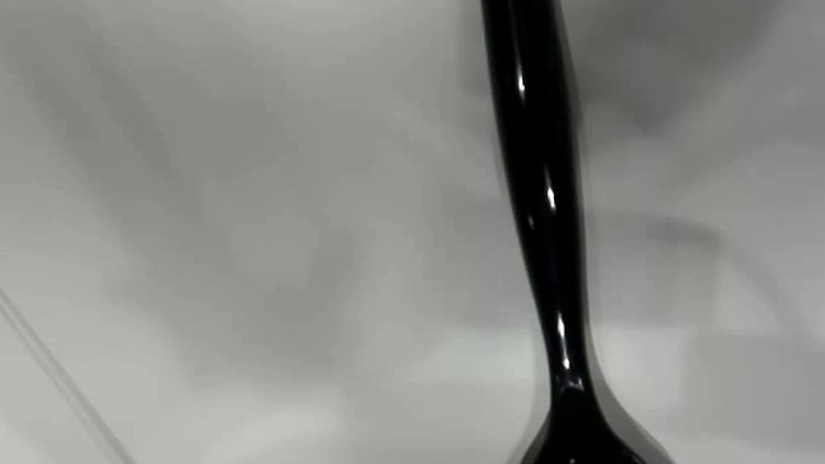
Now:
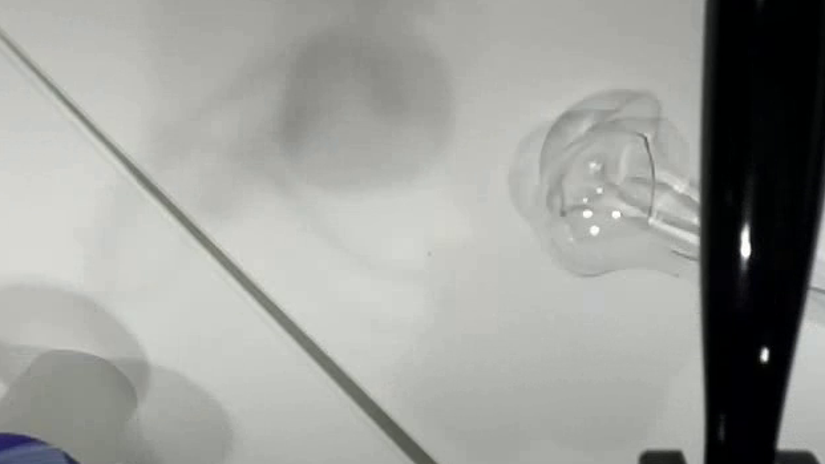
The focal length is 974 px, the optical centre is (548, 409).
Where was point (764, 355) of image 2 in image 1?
moved
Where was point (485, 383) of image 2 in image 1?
out of view
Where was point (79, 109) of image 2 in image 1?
out of view
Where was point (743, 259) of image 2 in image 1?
moved
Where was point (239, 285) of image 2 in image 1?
out of view
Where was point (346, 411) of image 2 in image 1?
out of view
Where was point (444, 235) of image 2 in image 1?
out of view
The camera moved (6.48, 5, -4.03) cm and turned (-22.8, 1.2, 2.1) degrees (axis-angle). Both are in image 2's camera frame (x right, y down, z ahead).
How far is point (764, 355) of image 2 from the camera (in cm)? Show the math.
Same point in image 1: it moved, so can't triangulate
Depth ≈ 14.0 cm
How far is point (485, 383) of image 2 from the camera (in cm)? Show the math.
Same point in image 1: out of view, so can't triangulate
Depth ≈ 46.1 cm
